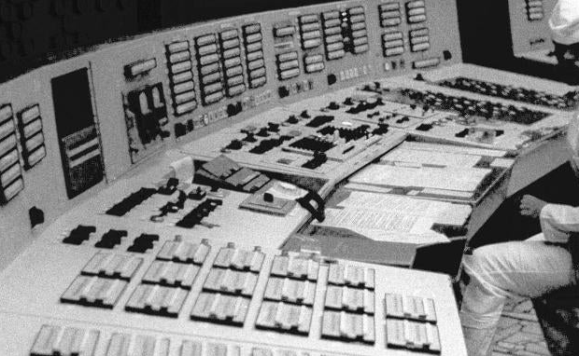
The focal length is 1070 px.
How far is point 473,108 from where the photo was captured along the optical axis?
3.89 meters

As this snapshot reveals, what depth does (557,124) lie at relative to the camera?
3767 millimetres

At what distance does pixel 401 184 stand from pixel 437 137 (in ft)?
1.92

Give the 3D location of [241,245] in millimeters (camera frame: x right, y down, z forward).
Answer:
(-101, 143, 2242)

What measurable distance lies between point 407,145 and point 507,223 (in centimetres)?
135

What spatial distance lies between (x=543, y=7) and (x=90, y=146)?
9.99ft

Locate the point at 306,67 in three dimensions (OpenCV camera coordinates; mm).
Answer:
(60, -383, 3735)

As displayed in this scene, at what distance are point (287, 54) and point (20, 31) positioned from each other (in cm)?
111

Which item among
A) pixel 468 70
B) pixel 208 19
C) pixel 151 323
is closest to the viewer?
pixel 151 323

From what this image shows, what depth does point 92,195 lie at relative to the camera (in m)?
2.45

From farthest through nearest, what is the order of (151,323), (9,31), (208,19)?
1. (208,19)
2. (9,31)
3. (151,323)

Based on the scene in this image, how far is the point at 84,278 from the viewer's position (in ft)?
6.15

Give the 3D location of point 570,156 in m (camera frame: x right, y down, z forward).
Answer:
(0.83, -0.06, 3.16)

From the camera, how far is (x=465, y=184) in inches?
115

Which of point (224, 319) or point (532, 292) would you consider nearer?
point (224, 319)

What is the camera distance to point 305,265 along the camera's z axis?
6.91 feet

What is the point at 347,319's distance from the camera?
73.2 inches

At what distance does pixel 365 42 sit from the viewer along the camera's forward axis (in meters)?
4.10

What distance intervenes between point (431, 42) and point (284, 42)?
106cm

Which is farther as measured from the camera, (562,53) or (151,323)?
(562,53)

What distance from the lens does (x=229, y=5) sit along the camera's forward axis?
3817mm

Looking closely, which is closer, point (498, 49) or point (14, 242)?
point (14, 242)

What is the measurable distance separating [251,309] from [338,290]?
8.5 inches
